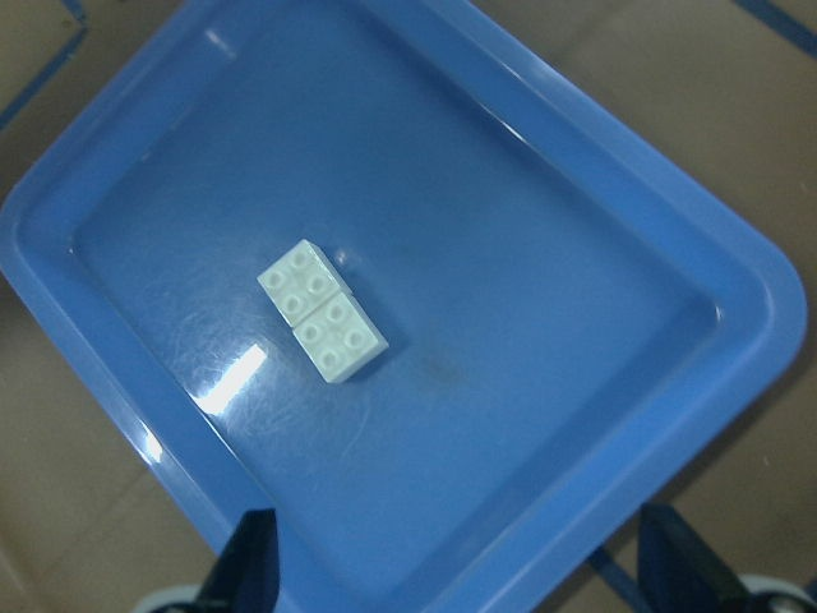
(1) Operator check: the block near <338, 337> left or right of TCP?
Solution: Left
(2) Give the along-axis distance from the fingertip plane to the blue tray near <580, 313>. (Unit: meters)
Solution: About 0.122 m
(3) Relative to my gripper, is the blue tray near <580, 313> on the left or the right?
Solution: Right
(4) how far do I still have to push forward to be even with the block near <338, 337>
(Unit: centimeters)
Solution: About 12.7 cm
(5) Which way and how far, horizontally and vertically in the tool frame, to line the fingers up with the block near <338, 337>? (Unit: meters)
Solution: Left 0.047 m, then up 0.032 m
